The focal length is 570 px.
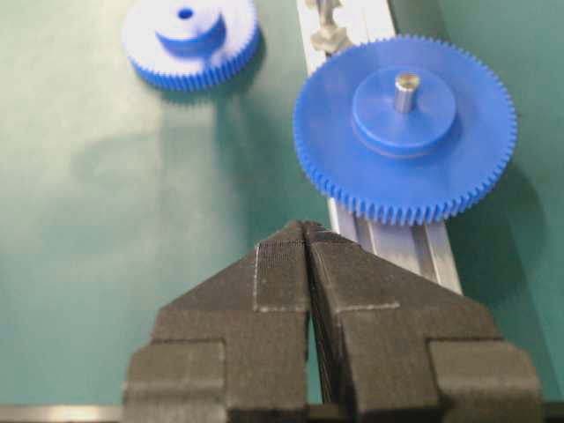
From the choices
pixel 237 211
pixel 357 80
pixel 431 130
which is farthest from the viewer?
pixel 237 211

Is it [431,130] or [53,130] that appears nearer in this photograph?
[431,130]

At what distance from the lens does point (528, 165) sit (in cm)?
35.1

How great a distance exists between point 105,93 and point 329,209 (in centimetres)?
18.7

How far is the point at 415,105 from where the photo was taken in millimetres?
302

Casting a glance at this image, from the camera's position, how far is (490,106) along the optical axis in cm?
31.0

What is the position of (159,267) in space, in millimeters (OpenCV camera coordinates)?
(-71, 28, 341)

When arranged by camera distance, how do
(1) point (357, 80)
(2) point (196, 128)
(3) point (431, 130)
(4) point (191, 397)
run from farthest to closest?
(2) point (196, 128), (1) point (357, 80), (3) point (431, 130), (4) point (191, 397)

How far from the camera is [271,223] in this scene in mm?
347

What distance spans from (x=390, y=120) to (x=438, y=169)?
0.117 feet

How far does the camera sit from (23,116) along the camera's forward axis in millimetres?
407

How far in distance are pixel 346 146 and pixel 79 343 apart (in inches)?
7.27

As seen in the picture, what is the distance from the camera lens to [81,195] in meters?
0.370

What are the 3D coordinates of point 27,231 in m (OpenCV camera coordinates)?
(-0.158, 0.007, 0.361)

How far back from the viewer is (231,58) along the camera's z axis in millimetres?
396

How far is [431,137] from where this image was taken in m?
0.293

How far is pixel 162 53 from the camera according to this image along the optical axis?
407 millimetres

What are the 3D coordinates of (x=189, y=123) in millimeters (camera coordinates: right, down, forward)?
(-61, -65, 390)

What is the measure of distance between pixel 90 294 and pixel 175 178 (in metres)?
0.090

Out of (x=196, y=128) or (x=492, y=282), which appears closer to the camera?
(x=492, y=282)

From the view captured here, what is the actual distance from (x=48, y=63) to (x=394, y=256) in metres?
0.297

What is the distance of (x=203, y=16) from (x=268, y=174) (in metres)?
0.128
